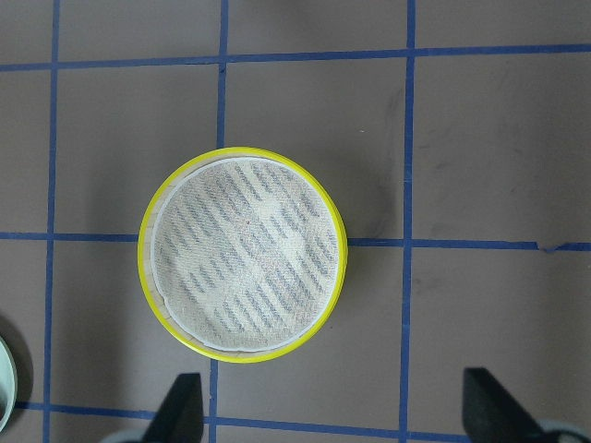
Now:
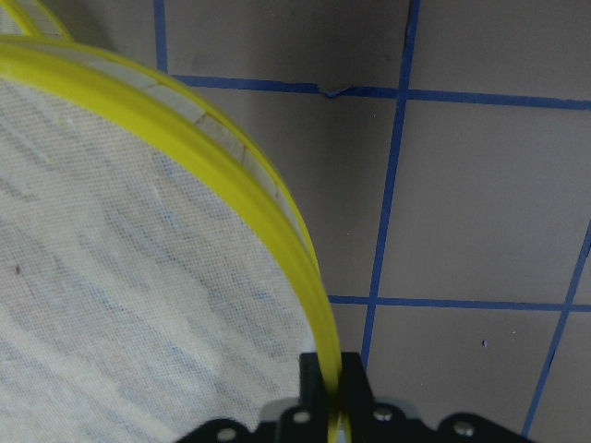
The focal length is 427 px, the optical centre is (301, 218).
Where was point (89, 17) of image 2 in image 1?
[354, 200]
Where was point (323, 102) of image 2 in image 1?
[542, 257]
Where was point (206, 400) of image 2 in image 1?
out of view
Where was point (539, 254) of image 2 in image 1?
out of view
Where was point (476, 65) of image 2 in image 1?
out of view
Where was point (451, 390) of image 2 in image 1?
out of view
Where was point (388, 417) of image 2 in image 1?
on the gripper
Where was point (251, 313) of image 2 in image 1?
out of view
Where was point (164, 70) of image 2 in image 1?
[409, 236]
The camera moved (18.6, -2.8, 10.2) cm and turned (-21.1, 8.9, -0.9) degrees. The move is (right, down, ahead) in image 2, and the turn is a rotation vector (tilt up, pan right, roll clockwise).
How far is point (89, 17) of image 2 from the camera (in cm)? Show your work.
Match in image 1: (354, 200)
Lens distortion: small
With the camera's turn undone = (354, 200) rotated by (21.1, -8.9, 0.9) degrees = (290, 33)
Shift in x = 290 - 89 = 201 px
Pixels from centre = 290 - 301 = -11 px
Depth = (focal length · move right - pixels from centre · move ahead) / shift = (427 · 18.6 - (-11) · 10.2) / 201 = (7942.2 - (-112.2)) / 201 = 8054.4 / 201 = 40.1 cm
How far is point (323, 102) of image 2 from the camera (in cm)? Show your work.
Match in image 1: (542, 257)
Lens distortion: small
With the camera's turn undone = (542, 257) rotated by (21.1, -8.9, 0.9) degrees = (467, 102)
Shift in x = 467 - 323 = 144 px
Pixels from centre = 467 - 301 = 166 px
Depth = (focal length · move right - pixels from centre · move ahead) / shift = (427 · 18.6 - 166 · 10.2) / 144 = (7942.2 - 1693.2) / 144 = 6249 / 144 = 43.4 cm
